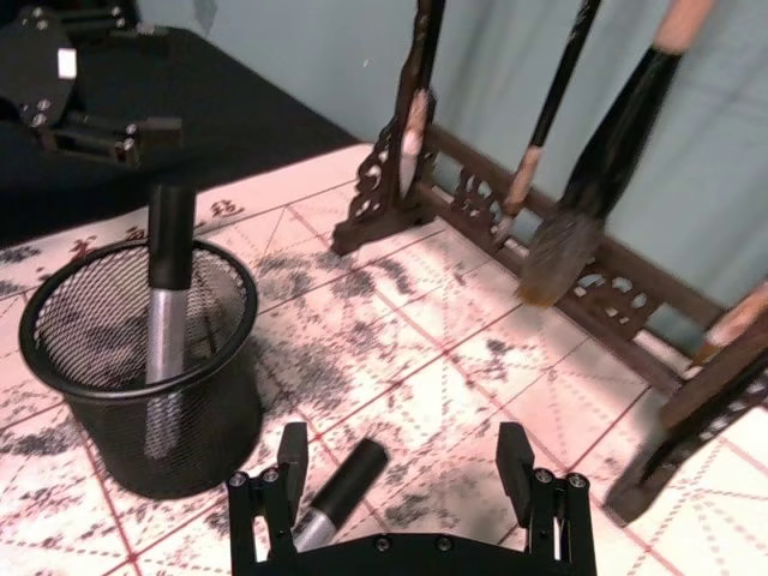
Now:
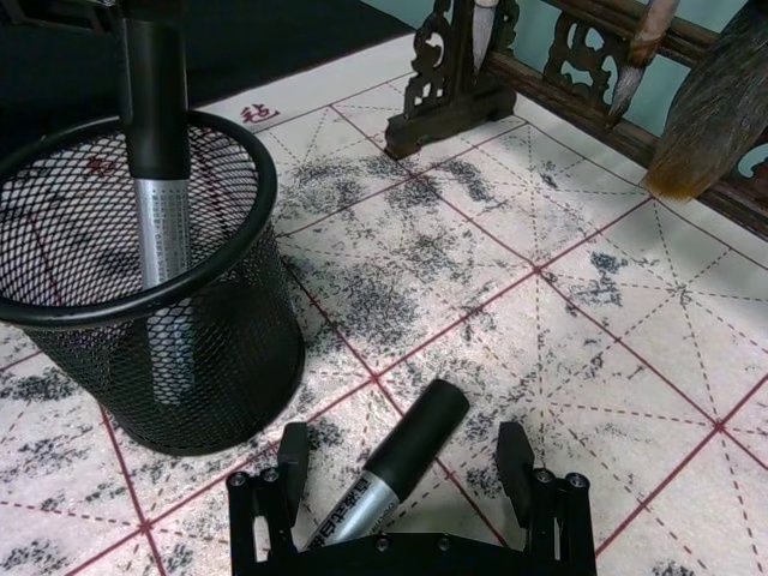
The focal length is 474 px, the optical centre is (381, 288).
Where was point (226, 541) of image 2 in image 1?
[198, 566]
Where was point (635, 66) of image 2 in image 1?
[509, 215]
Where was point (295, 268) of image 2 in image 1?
[256, 346]
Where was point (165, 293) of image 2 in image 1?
[181, 380]
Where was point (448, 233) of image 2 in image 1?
[379, 320]
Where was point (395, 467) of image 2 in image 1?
[332, 504]
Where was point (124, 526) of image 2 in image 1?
[114, 557]
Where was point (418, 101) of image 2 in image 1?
[359, 212]
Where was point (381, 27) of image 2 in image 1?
[331, 136]
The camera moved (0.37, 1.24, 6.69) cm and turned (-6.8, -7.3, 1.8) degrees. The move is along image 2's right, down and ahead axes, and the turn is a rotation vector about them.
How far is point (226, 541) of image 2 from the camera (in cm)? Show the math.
Match in image 1: (198, 566)
Lens distortion: small
Without the rotation = (198, 566) rotated by (6.8, 7.3, -1.8) degrees = (280, 491)
Disparity in x = 280 - 226 = 54 px
Pixels from centre = 280 - 381 = -101 px
Depth = (focal length * move right - pixels from centre * move ahead) / disparity = (474 * 0.37 - (-101) * 6.69) / 54 = (175.38 - (-675.69)) / 54 = 851.07 / 54 = 15.8 cm
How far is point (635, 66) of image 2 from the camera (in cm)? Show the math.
Match in image 1: (509, 215)
Lens distortion: small
Without the rotation = (509, 215) rotated by (6.8, 7.3, -1.8) degrees = (578, 146)
Disparity in y = 146 - 66 = 80 px
Pixels from centre = 146 - 288 = -142 px
Depth = (focal length * move down - pixels from centre * move ahead) / disparity = (474 * 1.24 - (-142) * 6.69) / 80 = (587.76 - (-949.98)) / 80 = 1537.74 / 80 = 19.2 cm
